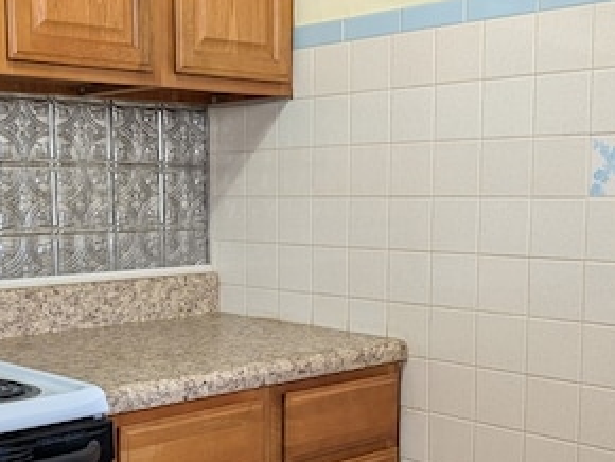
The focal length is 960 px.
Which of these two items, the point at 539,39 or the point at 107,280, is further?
the point at 107,280

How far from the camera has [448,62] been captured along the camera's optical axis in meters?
1.96

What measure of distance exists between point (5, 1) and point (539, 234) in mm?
1057

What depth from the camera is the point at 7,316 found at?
1.98m

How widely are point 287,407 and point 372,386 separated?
0.25 metres

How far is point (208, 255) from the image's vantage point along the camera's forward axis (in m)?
2.44

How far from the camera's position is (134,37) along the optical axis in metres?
1.90

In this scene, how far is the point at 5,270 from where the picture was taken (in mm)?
2005

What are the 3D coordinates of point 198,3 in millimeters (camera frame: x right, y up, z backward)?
(-228, 469, -2009)

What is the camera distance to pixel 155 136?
2.31 m

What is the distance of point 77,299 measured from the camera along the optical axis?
2.10 metres

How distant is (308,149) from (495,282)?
22.1 inches

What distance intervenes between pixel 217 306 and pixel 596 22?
3.68ft

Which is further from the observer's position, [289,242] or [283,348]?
[289,242]

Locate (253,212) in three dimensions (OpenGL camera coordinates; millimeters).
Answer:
(-133, 42, -2330)

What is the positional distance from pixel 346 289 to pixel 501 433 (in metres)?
0.47

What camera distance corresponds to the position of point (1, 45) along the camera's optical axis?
1.69m

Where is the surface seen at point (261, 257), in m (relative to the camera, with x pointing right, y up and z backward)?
(-0.11, -0.07, -2.32)

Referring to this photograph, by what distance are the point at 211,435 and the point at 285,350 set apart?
28cm

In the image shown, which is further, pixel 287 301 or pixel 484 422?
pixel 287 301

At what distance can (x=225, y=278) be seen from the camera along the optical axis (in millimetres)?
2406
